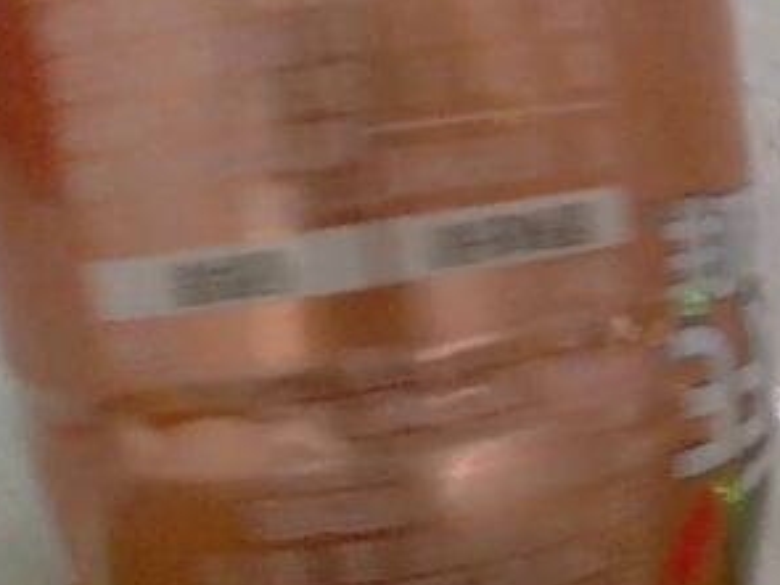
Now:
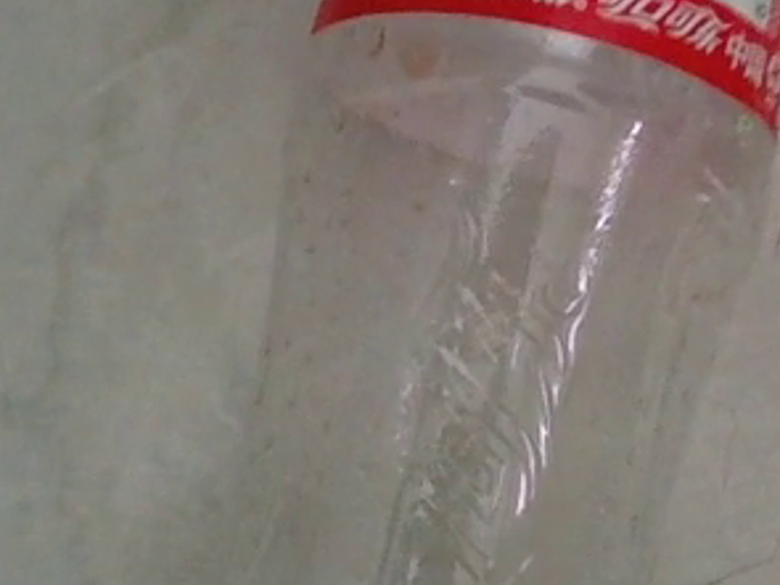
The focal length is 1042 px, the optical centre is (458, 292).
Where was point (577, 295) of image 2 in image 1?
moved
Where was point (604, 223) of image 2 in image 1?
moved
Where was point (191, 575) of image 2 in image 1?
out of view
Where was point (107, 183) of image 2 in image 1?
out of view
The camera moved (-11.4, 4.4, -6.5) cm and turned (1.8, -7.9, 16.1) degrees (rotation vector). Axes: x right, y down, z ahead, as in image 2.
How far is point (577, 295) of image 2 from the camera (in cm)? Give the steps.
Match in image 1: it moved, so can't triangulate
Depth by eye ≈ 13.2 cm
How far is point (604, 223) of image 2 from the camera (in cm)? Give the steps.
Match in image 1: it moved, so can't triangulate
Depth by eye ≈ 12.4 cm
